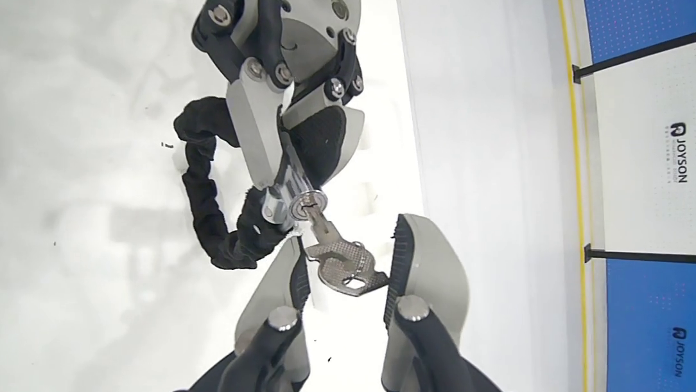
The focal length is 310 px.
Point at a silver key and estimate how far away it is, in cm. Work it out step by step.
Pixel: (346, 265)
Edges: (318, 271), (349, 241)
Span in pixels = sqrt((349 - 318)**2 + (271 - 241)**2) = 43 px
True span ~ 1.7 cm
Depth = focal length * true span / span in pixels = 310 * 1.7 / 43 = 12.3 cm
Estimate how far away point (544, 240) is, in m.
2.110
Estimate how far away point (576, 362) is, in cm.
254.2
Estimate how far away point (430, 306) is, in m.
0.094
